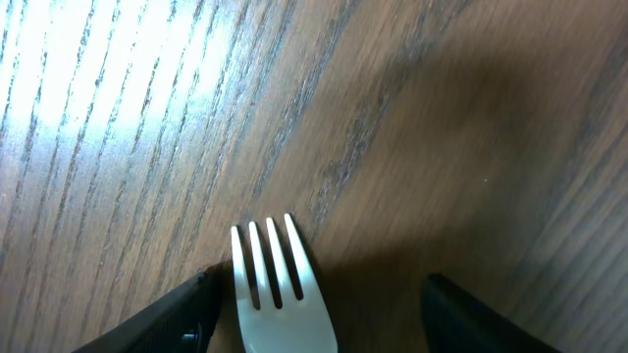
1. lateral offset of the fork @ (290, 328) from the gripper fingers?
0.7cm left
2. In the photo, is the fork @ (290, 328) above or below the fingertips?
below
